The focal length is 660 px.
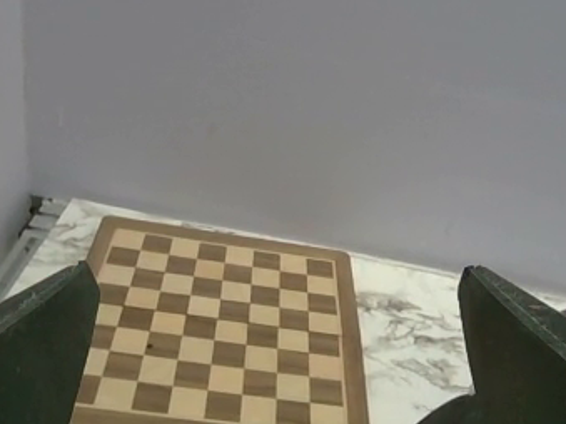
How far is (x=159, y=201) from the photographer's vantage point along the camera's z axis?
0.81 meters

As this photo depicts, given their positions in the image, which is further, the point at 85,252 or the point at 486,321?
the point at 85,252

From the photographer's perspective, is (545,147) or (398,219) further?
(398,219)

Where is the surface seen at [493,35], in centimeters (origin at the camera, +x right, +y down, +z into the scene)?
(21.7, -18.2, 66.4)

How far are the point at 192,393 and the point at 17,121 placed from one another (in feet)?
1.25

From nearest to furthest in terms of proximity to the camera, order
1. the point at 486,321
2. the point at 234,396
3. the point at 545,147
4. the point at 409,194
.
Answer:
1. the point at 486,321
2. the point at 234,396
3. the point at 545,147
4. the point at 409,194

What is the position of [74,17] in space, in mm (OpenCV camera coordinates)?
(-222, -207, 697)

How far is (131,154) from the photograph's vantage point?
0.78 metres

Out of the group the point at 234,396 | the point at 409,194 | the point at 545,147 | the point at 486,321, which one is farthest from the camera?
the point at 409,194

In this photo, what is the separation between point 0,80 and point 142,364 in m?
0.33

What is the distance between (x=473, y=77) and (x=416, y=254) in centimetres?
24.1

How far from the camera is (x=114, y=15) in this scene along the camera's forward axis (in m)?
0.69

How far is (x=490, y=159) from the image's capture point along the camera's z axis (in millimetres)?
742

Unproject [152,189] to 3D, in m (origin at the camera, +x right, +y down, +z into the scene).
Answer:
(-0.159, -0.028, 0.807)

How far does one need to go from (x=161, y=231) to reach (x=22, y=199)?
187mm

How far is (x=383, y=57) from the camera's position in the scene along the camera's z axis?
688 mm

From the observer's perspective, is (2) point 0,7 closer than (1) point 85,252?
Yes

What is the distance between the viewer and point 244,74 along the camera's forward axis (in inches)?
28.12

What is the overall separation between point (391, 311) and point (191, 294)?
23.1 centimetres

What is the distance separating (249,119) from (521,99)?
301 mm

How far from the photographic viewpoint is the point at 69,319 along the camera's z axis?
0.14 m

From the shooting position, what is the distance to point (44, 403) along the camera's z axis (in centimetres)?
12.3

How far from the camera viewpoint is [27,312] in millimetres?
116
